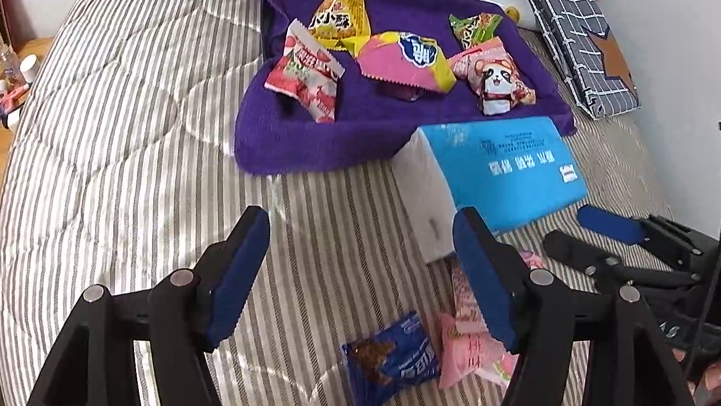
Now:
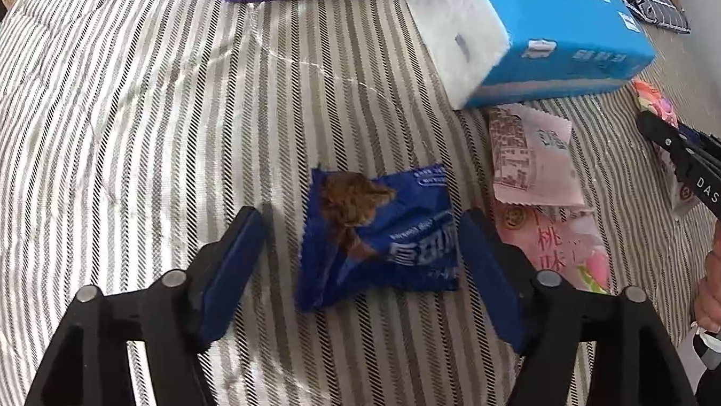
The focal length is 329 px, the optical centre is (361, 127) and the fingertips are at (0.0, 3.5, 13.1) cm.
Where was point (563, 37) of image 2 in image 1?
[506, 221]
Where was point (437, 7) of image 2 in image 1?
[416, 188]
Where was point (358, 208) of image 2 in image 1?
[375, 356]
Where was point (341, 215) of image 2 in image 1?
[365, 362]
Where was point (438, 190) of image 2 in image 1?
[418, 330]
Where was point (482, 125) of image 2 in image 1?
[445, 270]
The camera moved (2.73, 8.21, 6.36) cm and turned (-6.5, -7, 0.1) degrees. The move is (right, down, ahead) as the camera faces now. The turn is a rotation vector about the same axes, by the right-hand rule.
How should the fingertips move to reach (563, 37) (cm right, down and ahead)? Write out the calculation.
In image 1: (506, 221)
Lens distortion: too large to triangulate
Depth ≈ 12.6 cm
Right of the camera ≈ 9.2 cm
Down from the camera ≈ -4.1 cm
Offset = (right, down, depth) - fingertips = (9.2, -4.1, 12.6) - (0.0, 3.5, 13.1) = (9.2, -7.6, -0.5) cm
Would the fingertips close on that exact spot? no
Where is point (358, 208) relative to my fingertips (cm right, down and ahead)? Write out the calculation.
In image 1: (375, 356)
Lens distortion: too large to triangulate
Depth ≈ 11.6 cm
Right of the camera = (x - centre x) * depth / focal length = (358 - 361) * 11.6 / 329 = -0.1 cm
Down from the camera = (y - centre y) * depth / focal length = (208 - 127) * 11.6 / 329 = 2.9 cm
Offset = (right, down, depth) - fingertips = (-0.1, 2.9, 11.6) - (0.0, 3.5, 13.1) = (-0.1, -0.6, -1.5) cm
Would the fingertips close on that exact spot? yes
